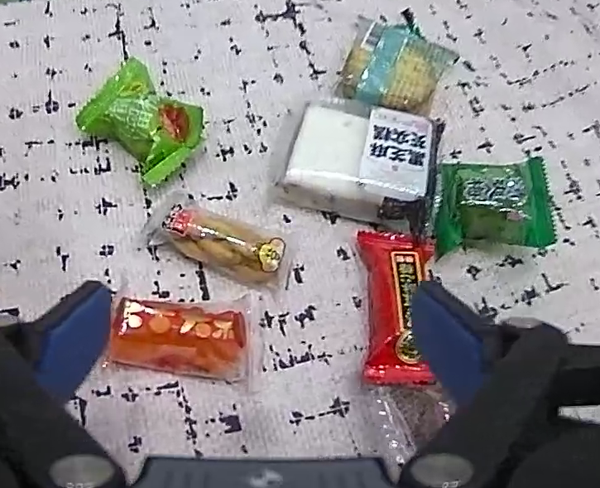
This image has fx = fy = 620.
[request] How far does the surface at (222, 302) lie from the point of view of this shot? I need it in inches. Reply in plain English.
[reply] The camera sees the surface at (222, 302) at a depth of 9.9 inches.
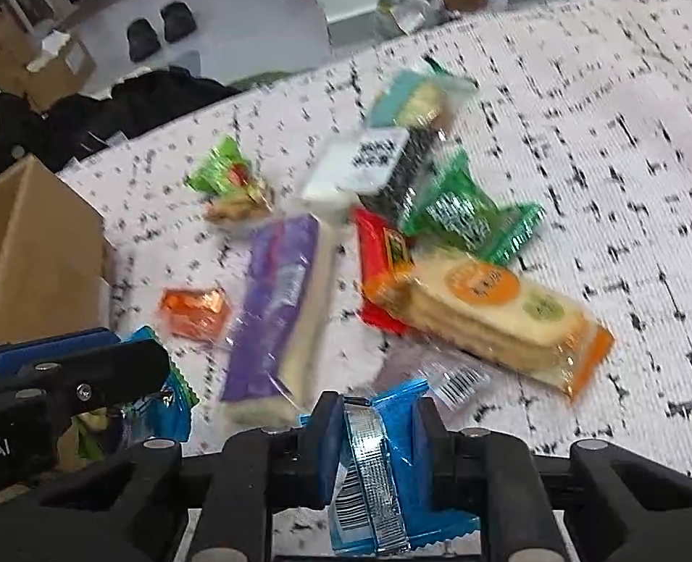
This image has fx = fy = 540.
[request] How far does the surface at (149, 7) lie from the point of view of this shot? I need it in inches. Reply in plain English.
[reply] The camera sees the surface at (149, 7) at a depth of 80.5 inches.
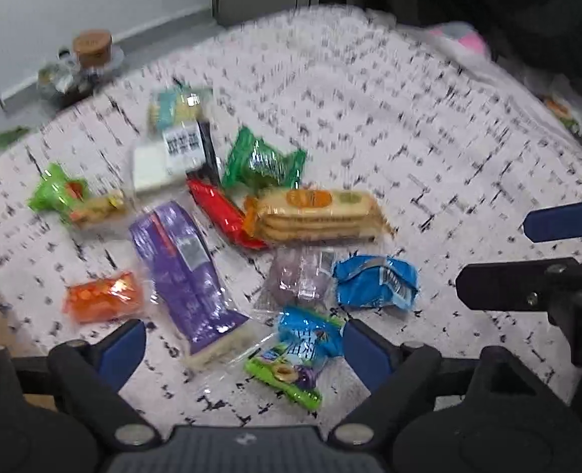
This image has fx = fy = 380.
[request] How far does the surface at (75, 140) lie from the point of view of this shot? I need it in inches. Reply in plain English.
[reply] The camera sees the surface at (75, 140) at a depth of 12.0 inches.
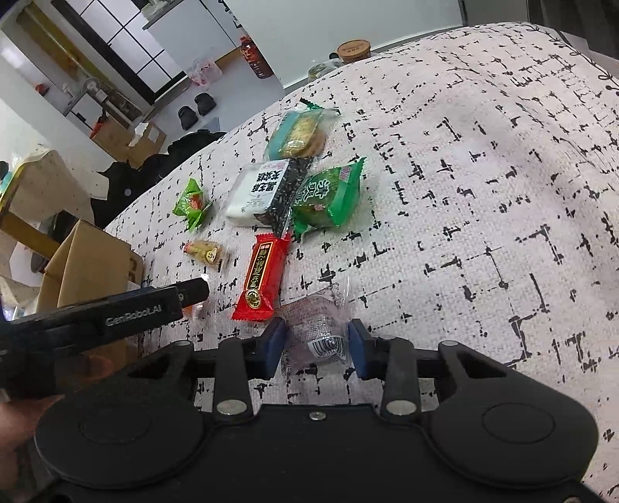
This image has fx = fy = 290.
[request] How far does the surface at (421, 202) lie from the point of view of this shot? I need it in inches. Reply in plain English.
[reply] The camera sees the surface at (421, 202) at a depth of 7.0 inches.
